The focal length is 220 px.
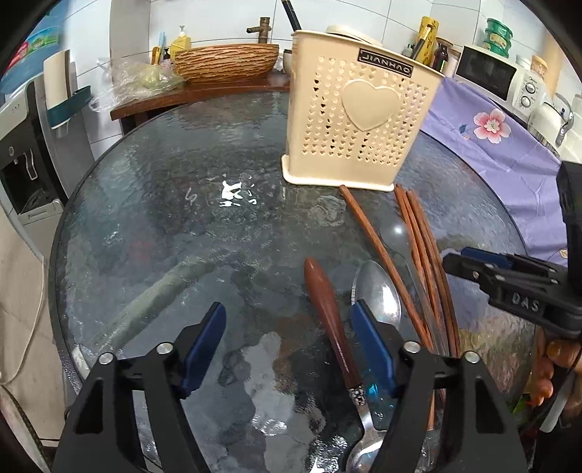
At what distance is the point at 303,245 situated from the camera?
0.179 m

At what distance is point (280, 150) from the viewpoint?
0.277 metres

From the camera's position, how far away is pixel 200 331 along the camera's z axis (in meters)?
0.084

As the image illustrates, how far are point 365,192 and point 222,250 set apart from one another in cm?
16.3

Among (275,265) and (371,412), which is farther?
(275,265)

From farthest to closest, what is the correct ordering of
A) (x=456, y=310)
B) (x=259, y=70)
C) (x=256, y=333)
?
(x=259, y=70) → (x=456, y=310) → (x=256, y=333)

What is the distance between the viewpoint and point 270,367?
4.65 inches

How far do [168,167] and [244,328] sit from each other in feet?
0.715

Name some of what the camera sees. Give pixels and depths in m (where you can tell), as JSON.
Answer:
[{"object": "round glass table", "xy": [163, 218]}, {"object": "wooden-handled utensil", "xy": [323, 305], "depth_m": 0.135}, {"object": "woven basin", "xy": [225, 62], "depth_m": 0.480}, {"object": "water dispenser", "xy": [22, 163]}, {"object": "cream perforated utensil holder", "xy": [356, 109], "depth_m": 0.161}, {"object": "microwave", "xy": [498, 76]}]

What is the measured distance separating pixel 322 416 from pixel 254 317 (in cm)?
7.7

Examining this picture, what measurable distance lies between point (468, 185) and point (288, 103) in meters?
0.426

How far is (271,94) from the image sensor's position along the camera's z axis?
0.489m

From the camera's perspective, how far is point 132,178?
0.218m

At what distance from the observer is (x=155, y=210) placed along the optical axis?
0.616 feet

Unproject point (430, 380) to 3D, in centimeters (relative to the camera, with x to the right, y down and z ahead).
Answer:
(4.5, 4.4, 5.2)

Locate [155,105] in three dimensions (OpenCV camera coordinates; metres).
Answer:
(-0.416, -0.429, 0.495)

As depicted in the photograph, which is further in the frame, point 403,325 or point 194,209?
point 194,209

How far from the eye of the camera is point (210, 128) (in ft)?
1.031
